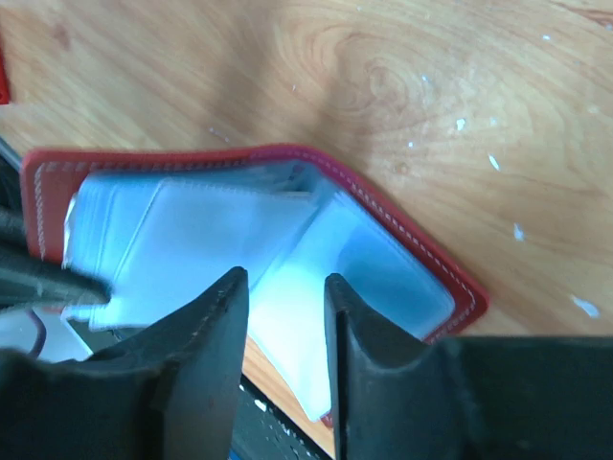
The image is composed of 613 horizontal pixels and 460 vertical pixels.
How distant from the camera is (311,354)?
7.13 inches

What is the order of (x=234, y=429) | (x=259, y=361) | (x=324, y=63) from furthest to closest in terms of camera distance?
(x=234, y=429), (x=259, y=361), (x=324, y=63)

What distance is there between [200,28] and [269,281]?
107mm

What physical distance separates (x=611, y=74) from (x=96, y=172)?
0.413 ft

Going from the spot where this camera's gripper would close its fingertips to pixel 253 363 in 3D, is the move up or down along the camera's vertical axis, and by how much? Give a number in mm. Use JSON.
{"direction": "down", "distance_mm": 53}

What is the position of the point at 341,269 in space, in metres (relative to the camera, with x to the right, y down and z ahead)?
(0.013, 0.015, 0.151)

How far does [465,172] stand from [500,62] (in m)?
0.030

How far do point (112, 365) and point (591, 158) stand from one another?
0.373ft

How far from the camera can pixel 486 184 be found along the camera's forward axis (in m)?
0.117

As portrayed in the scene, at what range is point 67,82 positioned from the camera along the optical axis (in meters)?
0.239

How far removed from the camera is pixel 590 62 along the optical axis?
0.095 m

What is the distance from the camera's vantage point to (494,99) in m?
0.109

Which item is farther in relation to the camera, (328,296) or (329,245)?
(329,245)

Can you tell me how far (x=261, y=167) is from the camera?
137 mm

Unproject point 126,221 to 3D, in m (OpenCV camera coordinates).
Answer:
(-0.052, -0.002, 0.118)

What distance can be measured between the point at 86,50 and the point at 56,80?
0.147 feet

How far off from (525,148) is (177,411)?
10.3cm

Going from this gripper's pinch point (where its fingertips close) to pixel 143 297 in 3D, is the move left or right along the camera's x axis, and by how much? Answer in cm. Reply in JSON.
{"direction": "left", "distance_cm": 5.1}

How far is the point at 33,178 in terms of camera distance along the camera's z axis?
10.0cm

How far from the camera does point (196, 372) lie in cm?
7.8

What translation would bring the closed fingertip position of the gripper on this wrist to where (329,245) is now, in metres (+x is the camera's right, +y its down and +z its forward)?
(0.016, -0.011, 0.001)

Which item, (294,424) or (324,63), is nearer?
(324,63)

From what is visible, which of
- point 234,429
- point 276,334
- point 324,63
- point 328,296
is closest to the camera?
point 328,296

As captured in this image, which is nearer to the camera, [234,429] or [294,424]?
[294,424]

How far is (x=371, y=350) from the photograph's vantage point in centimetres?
7.6

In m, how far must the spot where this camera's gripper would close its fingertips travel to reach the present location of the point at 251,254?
0.017

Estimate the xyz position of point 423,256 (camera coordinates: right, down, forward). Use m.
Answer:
(0.038, 0.008, 0.133)
